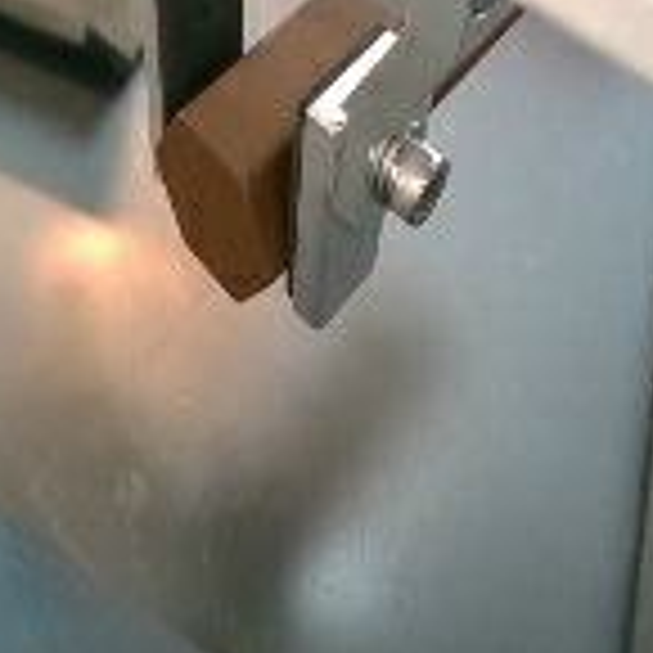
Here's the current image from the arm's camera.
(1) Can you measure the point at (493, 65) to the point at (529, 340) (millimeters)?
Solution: 104mm
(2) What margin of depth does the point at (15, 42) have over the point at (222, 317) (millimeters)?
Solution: 50mm
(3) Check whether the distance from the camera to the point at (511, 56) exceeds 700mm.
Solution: no
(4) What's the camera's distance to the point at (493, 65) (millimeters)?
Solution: 302mm
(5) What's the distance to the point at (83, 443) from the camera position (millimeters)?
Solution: 204mm
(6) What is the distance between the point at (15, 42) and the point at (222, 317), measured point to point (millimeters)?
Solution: 139mm
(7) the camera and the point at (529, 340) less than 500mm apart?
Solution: yes
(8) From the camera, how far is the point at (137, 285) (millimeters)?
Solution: 233mm
